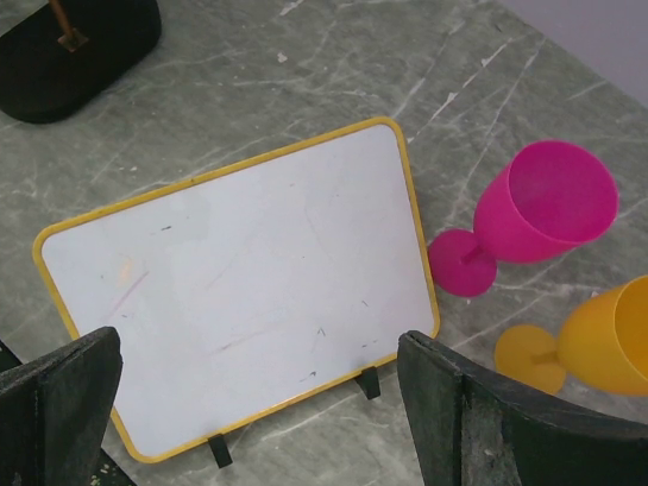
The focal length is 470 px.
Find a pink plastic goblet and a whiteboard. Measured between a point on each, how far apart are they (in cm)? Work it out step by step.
Pink plastic goblet: at (551, 202), depth ≈ 38.2 cm
Whiteboard: at (258, 279), depth ≈ 37.8 cm
Difference across the image ≈ 24.9 cm
Depth difference = 38.2 - 37.8 = 0.4 cm
Total distance = √(difference across the image² + depth difference²) = √(24.9² + 0.4²) = 24.9 cm
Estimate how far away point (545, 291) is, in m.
0.49
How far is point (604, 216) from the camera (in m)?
0.34
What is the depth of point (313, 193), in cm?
37.2
